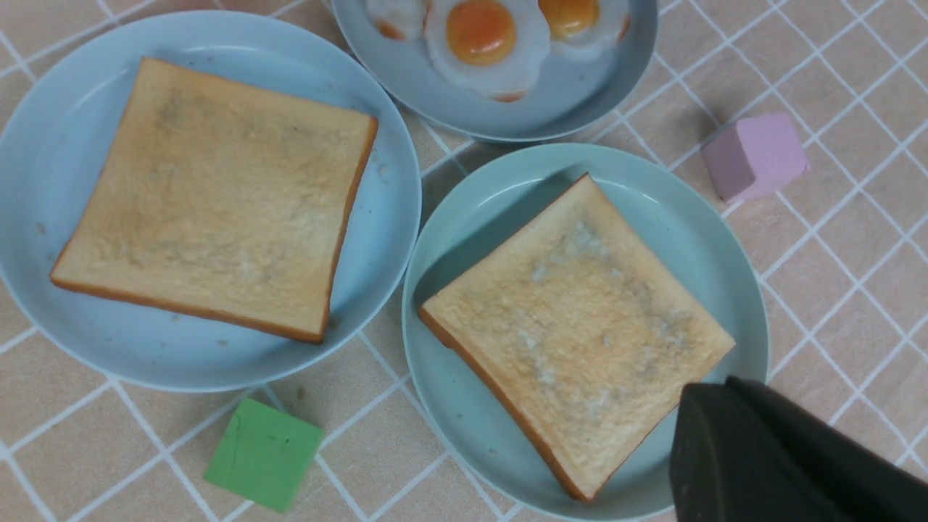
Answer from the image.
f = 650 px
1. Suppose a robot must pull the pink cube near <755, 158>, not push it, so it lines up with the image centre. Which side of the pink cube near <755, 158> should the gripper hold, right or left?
left
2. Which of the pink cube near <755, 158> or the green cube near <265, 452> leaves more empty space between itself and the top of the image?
the green cube
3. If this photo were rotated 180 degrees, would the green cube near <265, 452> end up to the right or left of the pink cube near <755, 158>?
right
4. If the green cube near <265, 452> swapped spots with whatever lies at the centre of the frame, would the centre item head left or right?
left
